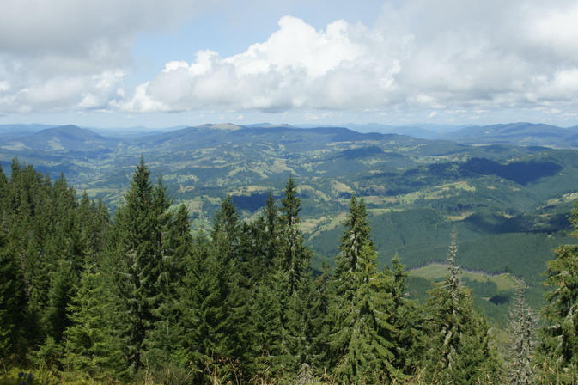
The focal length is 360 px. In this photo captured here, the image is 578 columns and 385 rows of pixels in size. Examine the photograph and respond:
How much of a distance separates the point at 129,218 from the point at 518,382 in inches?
1459

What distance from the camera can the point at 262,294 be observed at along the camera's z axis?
87.8ft

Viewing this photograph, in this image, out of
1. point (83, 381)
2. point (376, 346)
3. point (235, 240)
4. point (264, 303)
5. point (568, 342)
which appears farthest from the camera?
point (235, 240)

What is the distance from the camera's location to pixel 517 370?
33817 mm

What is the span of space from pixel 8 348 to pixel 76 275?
36.9ft

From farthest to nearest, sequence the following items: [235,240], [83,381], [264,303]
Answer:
[235,240], [264,303], [83,381]

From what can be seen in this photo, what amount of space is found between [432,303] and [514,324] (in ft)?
64.0

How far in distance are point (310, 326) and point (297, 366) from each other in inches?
96.0

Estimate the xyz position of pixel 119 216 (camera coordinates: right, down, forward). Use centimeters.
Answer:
(-1482, 203, 3389)

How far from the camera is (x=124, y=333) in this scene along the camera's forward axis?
25705 mm

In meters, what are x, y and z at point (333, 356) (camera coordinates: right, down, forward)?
(3.15, 11.06, 24.96)

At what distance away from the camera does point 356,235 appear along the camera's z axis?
23.0 metres

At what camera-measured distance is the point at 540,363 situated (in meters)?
15.6

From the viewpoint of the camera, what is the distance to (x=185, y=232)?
33945mm

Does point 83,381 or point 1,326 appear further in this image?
point 1,326

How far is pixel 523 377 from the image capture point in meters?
31.6

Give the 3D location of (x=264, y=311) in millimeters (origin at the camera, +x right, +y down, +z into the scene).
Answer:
(-1591, 8212, 25833)

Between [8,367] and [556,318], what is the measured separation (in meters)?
21.8

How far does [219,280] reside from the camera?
23.8 m

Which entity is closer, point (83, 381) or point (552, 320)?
point (83, 381)

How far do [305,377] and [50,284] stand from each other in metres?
26.9

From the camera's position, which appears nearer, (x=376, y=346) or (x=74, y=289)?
(x=376, y=346)

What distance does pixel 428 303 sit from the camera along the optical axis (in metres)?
23.1
